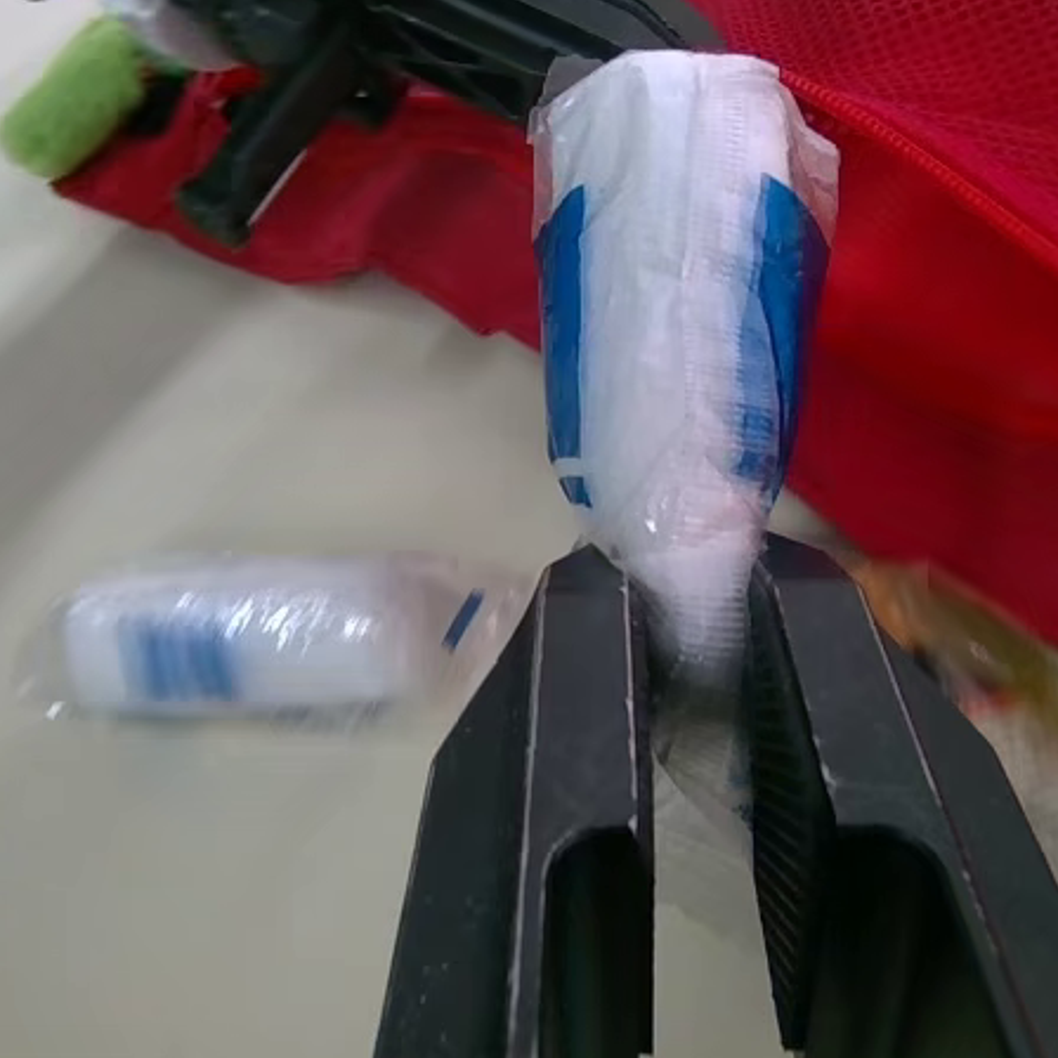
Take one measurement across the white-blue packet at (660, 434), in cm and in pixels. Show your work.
Real span ≈ 2.5 cm
Edges: (551, 434), (794, 434)
Apparent span = 794 - 551 = 243 px
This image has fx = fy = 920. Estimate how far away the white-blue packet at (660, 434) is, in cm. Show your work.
Distance = focal length × real span / apparent span = 920 × 2.5 / 243 = 9.5 cm
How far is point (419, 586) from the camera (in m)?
0.176
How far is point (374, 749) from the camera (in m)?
0.169
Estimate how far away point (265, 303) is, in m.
0.228
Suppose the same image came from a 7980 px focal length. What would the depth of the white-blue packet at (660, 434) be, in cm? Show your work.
Distance = focal length × real span / apparent span = 7980 × 2.5 / 243 = 82.1 cm
